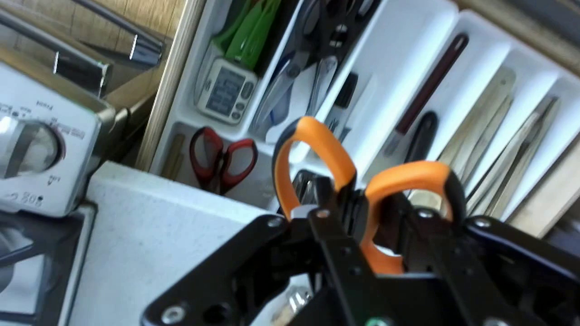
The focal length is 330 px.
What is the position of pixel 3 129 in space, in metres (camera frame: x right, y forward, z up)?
(-0.237, 0.273, 0.028)

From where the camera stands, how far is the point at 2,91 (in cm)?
29.7

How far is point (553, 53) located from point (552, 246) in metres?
0.49

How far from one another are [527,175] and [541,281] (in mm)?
558

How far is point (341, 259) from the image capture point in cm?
9.4

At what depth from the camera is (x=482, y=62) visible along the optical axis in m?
0.48

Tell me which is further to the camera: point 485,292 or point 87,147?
point 87,147

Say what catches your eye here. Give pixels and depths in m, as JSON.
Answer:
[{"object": "timer", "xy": [226, 90], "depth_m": 0.452}, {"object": "open drawer", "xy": [174, 83], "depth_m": 0.400}]

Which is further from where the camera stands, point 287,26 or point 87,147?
point 287,26

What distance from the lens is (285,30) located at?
0.41 metres

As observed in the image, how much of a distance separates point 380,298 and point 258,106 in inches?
16.10

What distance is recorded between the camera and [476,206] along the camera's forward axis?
22.42 inches

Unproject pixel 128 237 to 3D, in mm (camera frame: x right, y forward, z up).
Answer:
(-187, 381, -84)

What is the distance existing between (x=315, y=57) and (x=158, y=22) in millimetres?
847

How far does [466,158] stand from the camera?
0.54 meters

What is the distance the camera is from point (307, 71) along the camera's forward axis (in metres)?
0.45

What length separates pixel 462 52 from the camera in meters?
0.48

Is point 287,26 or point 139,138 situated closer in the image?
point 287,26
